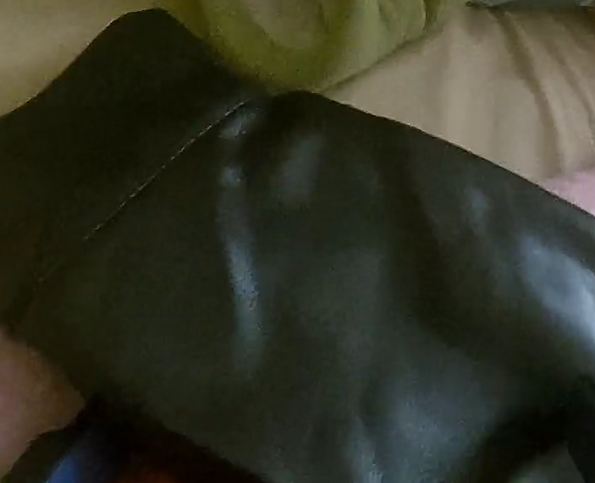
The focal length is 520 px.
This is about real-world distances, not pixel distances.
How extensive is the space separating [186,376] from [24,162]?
0.064 meters

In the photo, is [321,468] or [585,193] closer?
[321,468]

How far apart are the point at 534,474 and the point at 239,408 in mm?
67

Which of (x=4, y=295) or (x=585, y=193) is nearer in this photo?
(x=4, y=295)

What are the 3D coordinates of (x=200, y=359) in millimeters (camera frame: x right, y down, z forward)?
(-18, 22, 95)

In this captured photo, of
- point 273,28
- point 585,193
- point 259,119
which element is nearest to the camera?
point 259,119

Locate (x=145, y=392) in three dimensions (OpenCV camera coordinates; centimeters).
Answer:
(-2.8, 2.7, 9.0)

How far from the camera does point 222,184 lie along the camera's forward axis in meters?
0.117

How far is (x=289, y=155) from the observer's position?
0.417ft

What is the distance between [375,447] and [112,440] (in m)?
0.053

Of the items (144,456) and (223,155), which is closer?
(144,456)

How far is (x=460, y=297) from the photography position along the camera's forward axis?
0.378 ft

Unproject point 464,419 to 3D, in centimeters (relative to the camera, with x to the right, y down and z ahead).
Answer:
(3.5, 3.8, 10.3)

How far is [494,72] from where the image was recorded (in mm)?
257

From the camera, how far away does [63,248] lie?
3.95 inches

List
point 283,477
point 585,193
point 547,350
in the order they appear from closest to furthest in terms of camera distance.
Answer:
point 283,477 → point 547,350 → point 585,193

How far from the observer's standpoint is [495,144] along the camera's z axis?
0.723 ft

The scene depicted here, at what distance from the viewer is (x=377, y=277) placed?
0.379 ft

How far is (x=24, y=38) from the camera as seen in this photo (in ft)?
0.513

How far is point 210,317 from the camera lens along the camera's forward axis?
0.325 feet

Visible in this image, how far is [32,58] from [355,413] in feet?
0.493

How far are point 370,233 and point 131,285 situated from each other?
2.17 inches

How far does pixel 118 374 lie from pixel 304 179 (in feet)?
0.204
